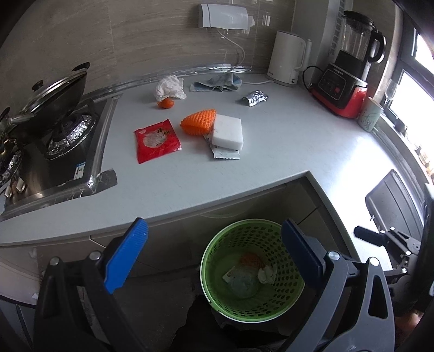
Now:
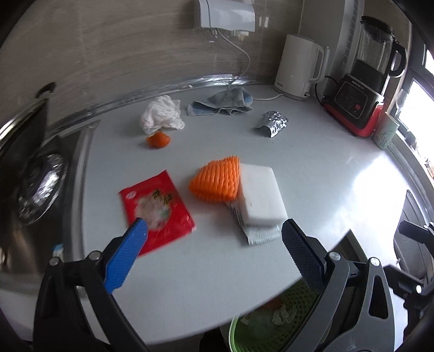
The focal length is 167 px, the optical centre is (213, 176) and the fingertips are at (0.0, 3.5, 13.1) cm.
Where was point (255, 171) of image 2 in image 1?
[227, 119]
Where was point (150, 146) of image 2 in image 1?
[159, 107]
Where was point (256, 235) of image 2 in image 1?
[220, 154]
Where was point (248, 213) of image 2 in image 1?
[214, 135]
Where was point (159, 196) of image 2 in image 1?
[161, 131]
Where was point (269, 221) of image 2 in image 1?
[229, 143]
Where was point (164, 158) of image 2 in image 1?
[168, 114]
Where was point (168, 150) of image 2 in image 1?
[172, 110]
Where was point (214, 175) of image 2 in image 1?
[195, 115]
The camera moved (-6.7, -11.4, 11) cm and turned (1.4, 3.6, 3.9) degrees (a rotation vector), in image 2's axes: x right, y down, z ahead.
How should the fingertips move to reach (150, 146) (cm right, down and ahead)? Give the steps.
Match in image 1: (159, 107)
Lens distortion: too large to triangulate
Depth ≈ 32.3 cm
Right of the camera ≈ -13.1 cm
Down from the camera ≈ -6.2 cm
Offset = (right, down, depth) − fingertips = (-13.1, -6.2, 32.3) − (0.0, 3.5, 13.1) = (-13.1, -9.7, 19.2) cm
Would the fingertips close on that exact spot? no
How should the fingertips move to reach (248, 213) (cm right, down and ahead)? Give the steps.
Match in image 1: (214, 135)
Lens distortion: small
With the camera's turn undone = (214, 135) rotated by (-1.4, -3.6, -3.9) degrees = (201, 140)
Shift in y = 140 − 213 = -73 px
Pixels from centre = 140 − 176 = -36 px
Depth = (focal length × move down − pixels from centre × move ahead) ÷ shift = (167 × (-11.4) − (-36) × 11) ÷ (-73) = (-1903.8 − (-396)) ÷ (-73) = -1507.8 ÷ (-73) = 20.7 cm
Right of the camera ≈ 4.4 cm
Down from the camera ≈ 4.7 cm
Offset = (right, down, depth) − fingertips = (4.4, 4.7, 20.7) − (0.0, 3.5, 13.1) = (4.4, 1.2, 7.6) cm
Would the fingertips close on that exact spot? no
